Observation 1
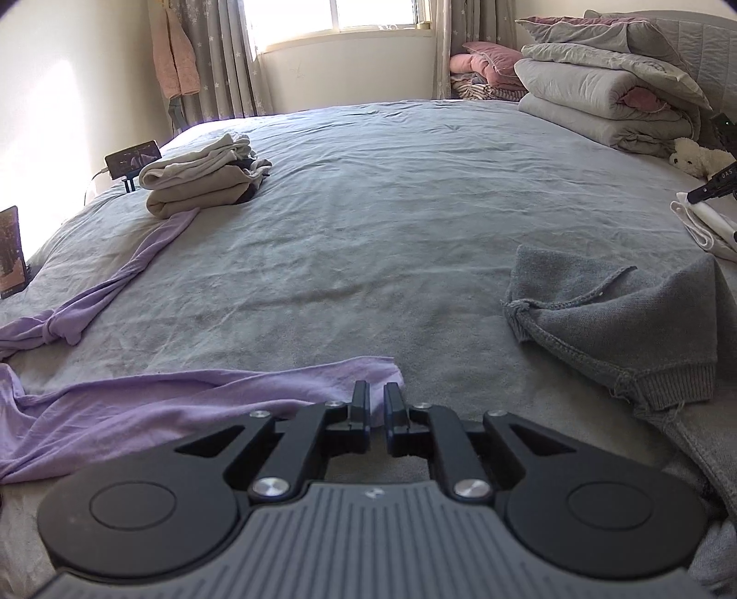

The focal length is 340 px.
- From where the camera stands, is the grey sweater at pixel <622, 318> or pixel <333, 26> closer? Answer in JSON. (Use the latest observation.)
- {"estimate": "grey sweater at pixel <622, 318>"}
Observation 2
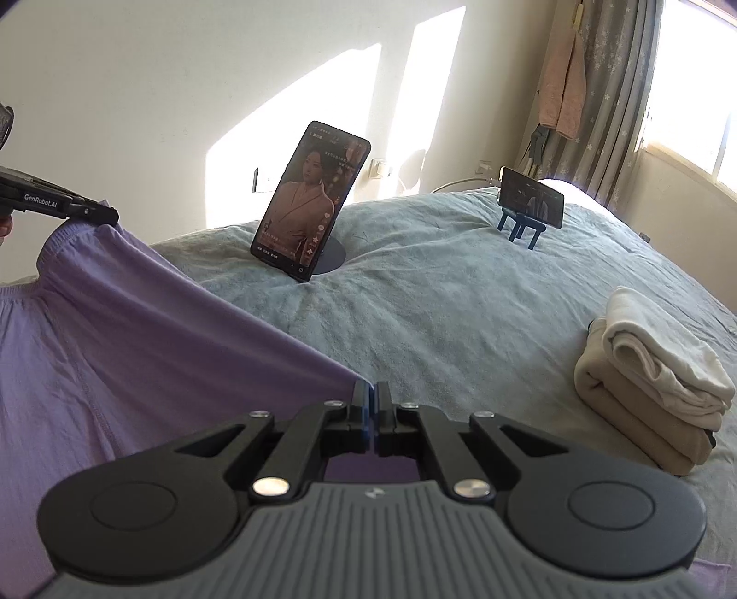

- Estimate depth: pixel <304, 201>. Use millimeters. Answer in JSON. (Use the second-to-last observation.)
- {"estimate_mm": 456}
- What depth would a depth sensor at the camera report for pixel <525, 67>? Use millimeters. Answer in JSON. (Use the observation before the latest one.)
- {"estimate_mm": 1019}
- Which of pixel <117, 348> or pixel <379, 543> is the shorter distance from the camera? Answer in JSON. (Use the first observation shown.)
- {"estimate": "pixel <379, 543>"}
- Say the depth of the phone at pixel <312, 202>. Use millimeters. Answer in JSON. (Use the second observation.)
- {"estimate_mm": 351}
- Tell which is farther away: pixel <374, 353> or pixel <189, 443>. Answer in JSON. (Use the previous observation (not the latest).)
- {"estimate": "pixel <374, 353>"}
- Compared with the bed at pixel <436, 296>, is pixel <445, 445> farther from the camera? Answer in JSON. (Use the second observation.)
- {"estimate": false}
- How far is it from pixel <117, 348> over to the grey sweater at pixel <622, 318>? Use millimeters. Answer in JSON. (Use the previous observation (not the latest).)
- {"estimate_mm": 394}
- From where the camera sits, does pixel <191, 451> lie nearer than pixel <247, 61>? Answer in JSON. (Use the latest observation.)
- {"estimate": true}
